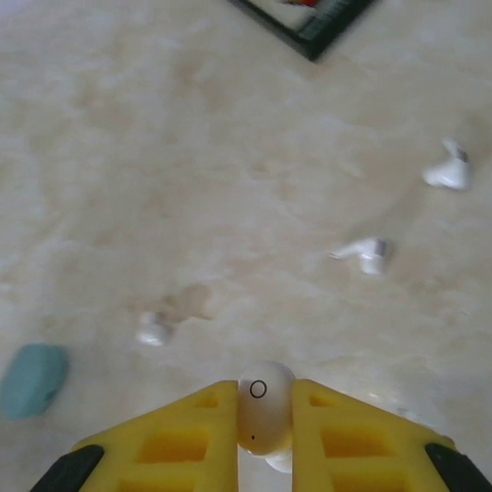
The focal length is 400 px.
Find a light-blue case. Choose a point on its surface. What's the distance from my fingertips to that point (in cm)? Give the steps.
Where the fingertips would meet: pixel (262, 402), depth: about 9.3 cm
Light-blue case: pixel (32, 379), depth: about 30.0 cm
Forward = object depth - fingertip depth = 30.0 - 9.3 = 20.7 cm
Right of the fingertips: about -17.2 cm
Down from the fingertips: about 6.2 cm
Total distance = sqrt(forward^2 + right^2 + down^2) = sqrt(20.7^2 + (-17.2)^2 + 6.2^2) = 27.6 cm
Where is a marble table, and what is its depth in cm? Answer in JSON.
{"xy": [85, 154], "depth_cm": 39.3}
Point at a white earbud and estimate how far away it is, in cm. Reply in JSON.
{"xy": [262, 415], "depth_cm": 8.8}
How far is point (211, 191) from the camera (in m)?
0.306
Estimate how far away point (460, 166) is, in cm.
21.6
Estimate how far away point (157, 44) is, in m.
0.393
